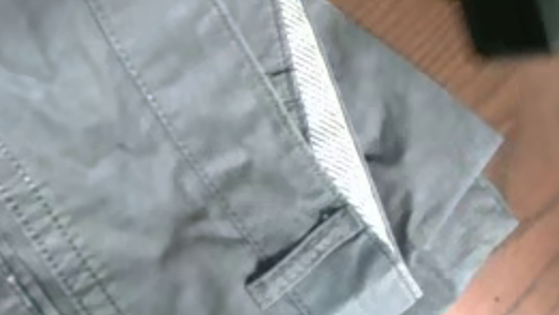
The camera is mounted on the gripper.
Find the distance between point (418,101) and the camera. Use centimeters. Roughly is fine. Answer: ~31 centimeters
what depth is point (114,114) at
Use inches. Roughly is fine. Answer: ~10 inches
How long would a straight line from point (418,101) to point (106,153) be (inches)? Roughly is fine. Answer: ~5 inches
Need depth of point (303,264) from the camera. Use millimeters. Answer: ~282 millimeters
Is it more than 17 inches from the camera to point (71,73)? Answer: No
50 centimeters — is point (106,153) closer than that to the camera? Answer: Yes
